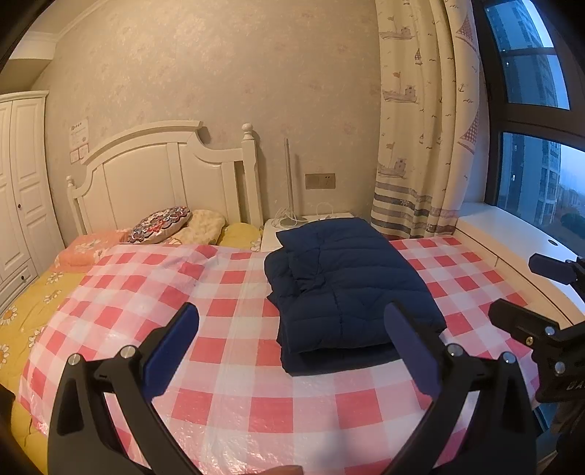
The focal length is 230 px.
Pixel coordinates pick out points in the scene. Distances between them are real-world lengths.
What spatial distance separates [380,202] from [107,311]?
1127mm

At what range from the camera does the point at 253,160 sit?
1.139m

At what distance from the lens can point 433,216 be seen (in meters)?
0.668

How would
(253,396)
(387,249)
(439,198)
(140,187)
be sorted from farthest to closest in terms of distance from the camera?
(140,187)
(439,198)
(387,249)
(253,396)

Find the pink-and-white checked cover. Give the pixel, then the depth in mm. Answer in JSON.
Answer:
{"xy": [227, 329], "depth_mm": 379}

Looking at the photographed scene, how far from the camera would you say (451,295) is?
0.397 meters

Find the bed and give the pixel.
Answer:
(33, 318)

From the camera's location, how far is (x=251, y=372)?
296 mm

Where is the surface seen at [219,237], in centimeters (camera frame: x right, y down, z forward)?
(-37.2, -1.6, 113.3)

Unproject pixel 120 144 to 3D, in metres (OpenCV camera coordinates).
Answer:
(-1.082, -0.610, 1.021)

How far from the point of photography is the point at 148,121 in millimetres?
1036

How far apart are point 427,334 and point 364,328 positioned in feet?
0.658

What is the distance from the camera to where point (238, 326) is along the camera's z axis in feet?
1.265

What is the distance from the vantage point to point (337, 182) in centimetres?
127.8

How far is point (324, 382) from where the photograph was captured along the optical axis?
27.3 cm

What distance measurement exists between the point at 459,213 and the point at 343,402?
723 millimetres

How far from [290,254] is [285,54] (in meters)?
1.195

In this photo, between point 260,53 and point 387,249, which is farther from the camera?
point 260,53

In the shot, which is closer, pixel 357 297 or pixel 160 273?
pixel 357 297
